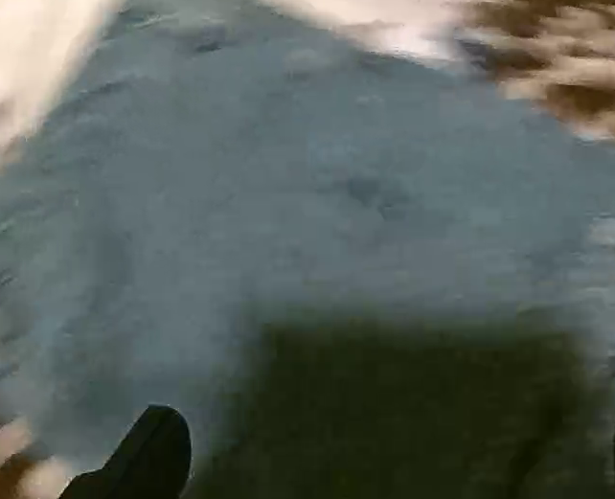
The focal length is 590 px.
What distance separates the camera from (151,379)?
0.614ft

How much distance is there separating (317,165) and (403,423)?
0.311 ft

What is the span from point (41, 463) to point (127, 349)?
0.052 metres

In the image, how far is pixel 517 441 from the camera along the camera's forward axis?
0.181 meters

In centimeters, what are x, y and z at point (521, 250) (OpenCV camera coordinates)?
(7.6, 0.0, 20.2)

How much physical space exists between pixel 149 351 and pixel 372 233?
0.281 ft

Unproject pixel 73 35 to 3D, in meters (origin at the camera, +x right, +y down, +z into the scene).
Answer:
(-0.108, -0.094, 0.238)

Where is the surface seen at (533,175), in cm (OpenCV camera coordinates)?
(8.5, -2.8, 21.3)

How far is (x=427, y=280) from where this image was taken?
198mm

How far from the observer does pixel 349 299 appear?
0.646 ft

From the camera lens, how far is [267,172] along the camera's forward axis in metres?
0.210

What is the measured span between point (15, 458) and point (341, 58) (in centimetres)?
19.5

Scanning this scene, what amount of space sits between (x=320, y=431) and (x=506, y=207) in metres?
0.104

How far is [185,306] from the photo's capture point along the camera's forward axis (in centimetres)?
19.4

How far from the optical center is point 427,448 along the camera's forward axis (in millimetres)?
181

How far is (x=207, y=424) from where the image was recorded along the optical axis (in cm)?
18.5

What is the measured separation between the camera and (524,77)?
0.231 m
